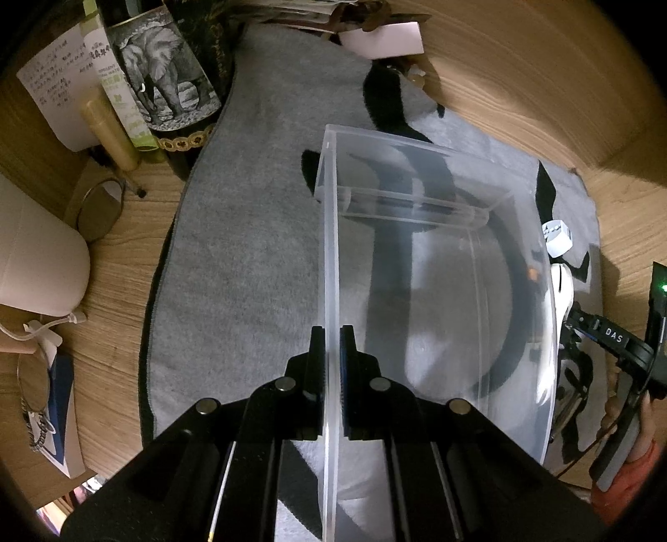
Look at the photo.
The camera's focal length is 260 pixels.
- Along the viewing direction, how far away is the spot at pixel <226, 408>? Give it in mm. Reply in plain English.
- The spot at pixel <226, 408> is at a depth of 68 mm.
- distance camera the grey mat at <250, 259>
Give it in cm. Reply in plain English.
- Looking through the camera, the grey mat at <250, 259> is about 17.4 cm away.
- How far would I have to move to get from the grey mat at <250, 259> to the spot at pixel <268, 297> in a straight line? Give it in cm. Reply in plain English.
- The distance from the grey mat at <250, 259> to the spot at pixel <268, 297> is 3.0 cm.
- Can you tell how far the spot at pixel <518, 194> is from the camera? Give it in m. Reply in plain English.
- Measured from the camera, the spot at pixel <518, 194> is 0.155 m away.
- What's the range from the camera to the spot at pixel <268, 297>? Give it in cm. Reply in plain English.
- The spot at pixel <268, 297> is at a depth of 17.0 cm.
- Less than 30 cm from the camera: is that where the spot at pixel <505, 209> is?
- yep
